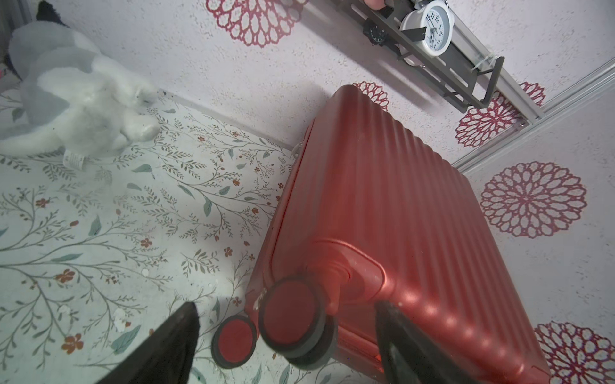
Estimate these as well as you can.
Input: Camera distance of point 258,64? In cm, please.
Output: 49.9 cm
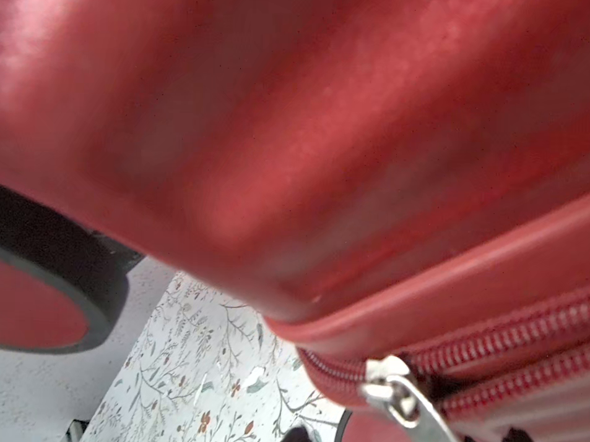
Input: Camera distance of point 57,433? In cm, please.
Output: 81.7 cm
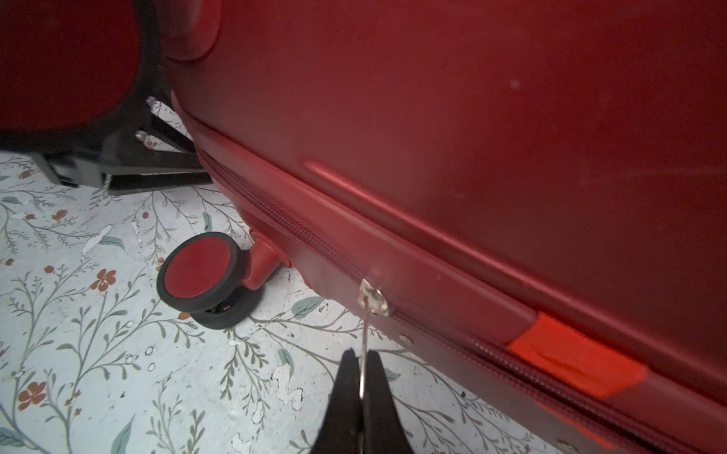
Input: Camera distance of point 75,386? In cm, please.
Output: 18.0 cm
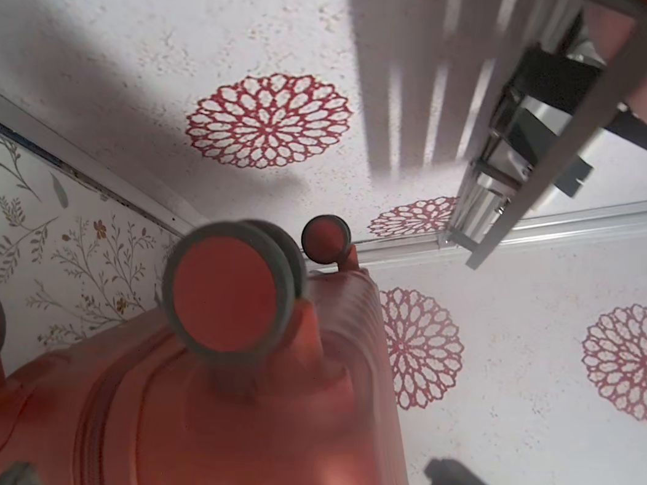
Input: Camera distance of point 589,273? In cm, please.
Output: 78.4 cm
